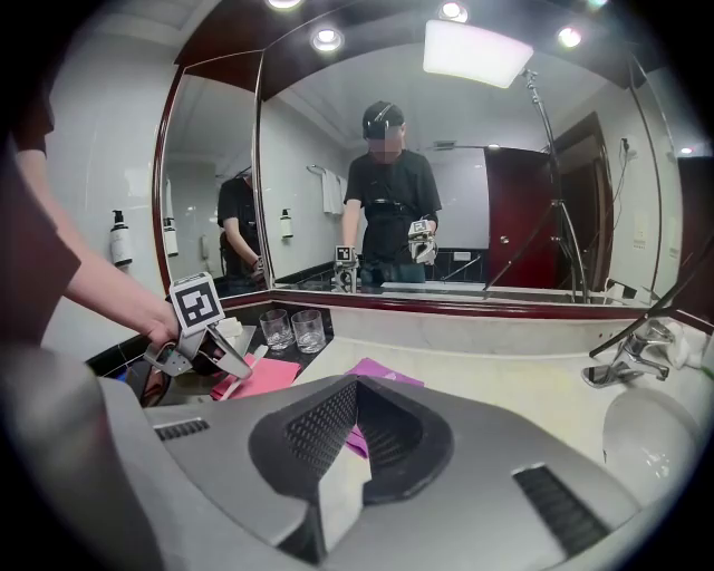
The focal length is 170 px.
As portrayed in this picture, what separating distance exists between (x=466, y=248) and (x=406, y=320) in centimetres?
227.9

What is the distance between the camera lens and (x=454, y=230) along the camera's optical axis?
204.8 centimetres

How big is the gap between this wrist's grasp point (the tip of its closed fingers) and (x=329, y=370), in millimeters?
278

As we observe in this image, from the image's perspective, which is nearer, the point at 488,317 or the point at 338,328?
the point at 488,317

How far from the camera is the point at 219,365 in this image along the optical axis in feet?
0.67

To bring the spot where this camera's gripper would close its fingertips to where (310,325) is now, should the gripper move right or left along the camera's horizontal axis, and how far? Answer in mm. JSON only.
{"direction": "left", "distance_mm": 110}

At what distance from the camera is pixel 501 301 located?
0.29 metres

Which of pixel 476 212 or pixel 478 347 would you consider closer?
pixel 478 347

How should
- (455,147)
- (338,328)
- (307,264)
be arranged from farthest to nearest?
(455,147), (307,264), (338,328)

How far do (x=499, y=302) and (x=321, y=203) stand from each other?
52.63 inches

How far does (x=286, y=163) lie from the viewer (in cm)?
86.3

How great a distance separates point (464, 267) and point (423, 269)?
5.521 feet

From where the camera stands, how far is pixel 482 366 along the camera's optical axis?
298 mm

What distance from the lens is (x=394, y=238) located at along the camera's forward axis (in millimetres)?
927

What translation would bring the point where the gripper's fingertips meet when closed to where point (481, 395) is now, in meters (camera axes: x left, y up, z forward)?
(-0.229, -0.141, 0.128)

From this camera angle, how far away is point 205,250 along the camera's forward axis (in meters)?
1.27

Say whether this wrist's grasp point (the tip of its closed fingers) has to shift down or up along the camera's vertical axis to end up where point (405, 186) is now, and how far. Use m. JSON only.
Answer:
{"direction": "up", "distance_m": 0.601}

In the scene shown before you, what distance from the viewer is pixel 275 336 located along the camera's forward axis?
1.361 feet

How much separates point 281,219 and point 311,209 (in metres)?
0.35

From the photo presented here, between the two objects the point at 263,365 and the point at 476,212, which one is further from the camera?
the point at 476,212

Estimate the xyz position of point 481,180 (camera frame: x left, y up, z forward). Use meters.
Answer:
(-1.580, 1.404, 1.662)

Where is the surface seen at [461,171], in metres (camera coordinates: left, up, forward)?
(-1.330, 1.530, 1.724)

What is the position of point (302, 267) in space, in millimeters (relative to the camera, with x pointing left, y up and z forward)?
(382, 147, 1109)

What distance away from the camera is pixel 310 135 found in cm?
102.4

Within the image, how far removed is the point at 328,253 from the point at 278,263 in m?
0.57

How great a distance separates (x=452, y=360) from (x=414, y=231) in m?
0.53

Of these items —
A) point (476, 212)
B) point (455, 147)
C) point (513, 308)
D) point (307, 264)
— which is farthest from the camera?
point (476, 212)
